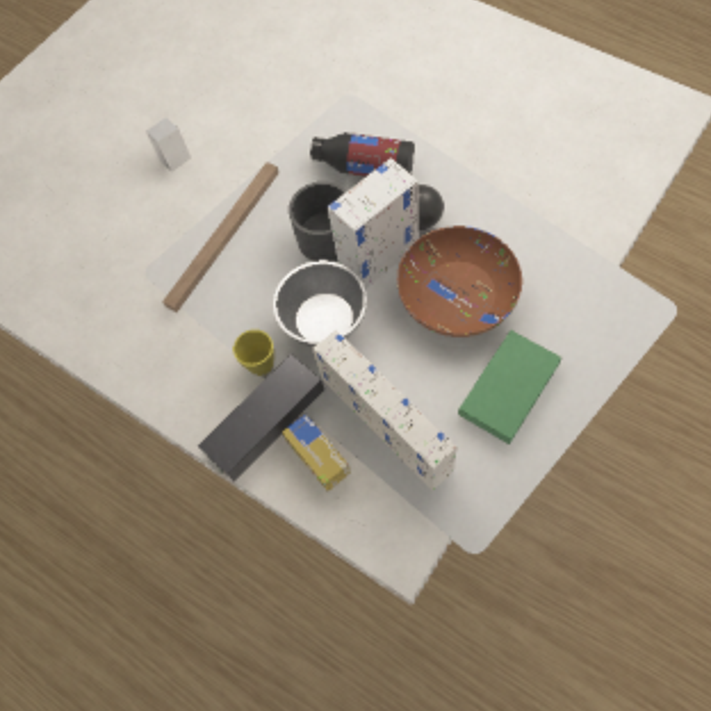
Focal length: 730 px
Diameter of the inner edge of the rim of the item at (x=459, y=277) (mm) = 143 mm
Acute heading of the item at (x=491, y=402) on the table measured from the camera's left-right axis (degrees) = 55°
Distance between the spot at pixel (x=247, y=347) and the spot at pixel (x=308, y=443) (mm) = 145 mm
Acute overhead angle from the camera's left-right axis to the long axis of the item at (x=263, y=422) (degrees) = 47°
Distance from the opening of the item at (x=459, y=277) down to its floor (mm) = 35 mm
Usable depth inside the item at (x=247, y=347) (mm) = 38 mm
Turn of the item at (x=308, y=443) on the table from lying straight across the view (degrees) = 51°
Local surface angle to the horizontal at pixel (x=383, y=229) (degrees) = 90°
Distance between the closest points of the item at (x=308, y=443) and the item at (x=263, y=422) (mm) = 11 mm
